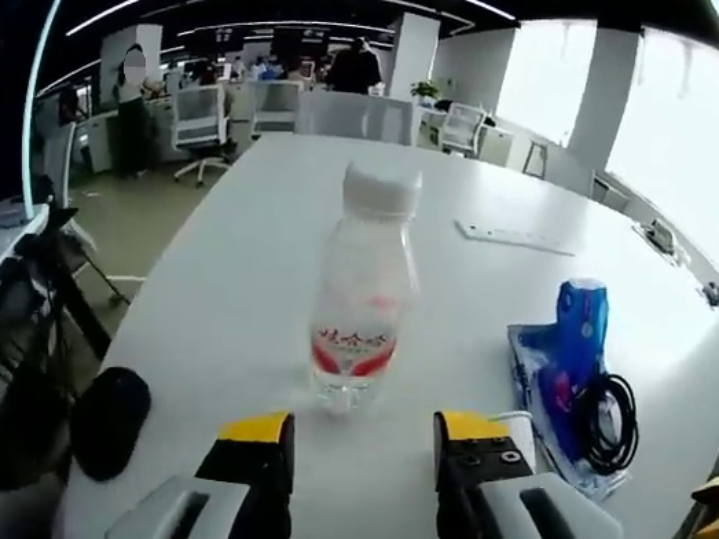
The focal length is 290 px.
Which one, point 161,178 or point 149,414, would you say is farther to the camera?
point 161,178

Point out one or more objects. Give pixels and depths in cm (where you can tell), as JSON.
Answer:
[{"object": "white flat strip", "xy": [514, 238], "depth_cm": 48.6}, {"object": "white table", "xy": [260, 222], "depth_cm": 40.1}, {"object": "clear plastic bottle", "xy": [356, 304]}, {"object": "coiled black cable", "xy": [608, 421]}, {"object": "blue packet", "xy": [562, 359], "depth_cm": 21.4}]

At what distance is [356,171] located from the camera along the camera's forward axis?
110mm

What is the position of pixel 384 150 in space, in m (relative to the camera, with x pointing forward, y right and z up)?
(0.824, 0.073, 0.359)

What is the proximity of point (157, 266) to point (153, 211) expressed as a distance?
7.157ft

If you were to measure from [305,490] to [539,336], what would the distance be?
0.27 meters

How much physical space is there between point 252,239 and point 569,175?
1.68 m

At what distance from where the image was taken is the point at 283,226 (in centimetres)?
40.0

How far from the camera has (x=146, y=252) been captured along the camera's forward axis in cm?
149.2

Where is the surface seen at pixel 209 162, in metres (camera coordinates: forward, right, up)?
(2.357, -1.410, 1.024)

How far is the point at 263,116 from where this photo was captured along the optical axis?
84.60 inches

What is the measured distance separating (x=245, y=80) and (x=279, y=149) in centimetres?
291.7

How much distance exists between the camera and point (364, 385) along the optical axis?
0.17 metres

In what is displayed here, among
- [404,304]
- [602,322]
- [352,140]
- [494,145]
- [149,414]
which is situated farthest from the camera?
[494,145]

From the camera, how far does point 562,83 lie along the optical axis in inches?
90.84

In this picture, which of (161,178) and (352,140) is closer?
(352,140)

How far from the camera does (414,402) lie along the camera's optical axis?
21.5 cm

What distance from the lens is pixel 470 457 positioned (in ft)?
0.22
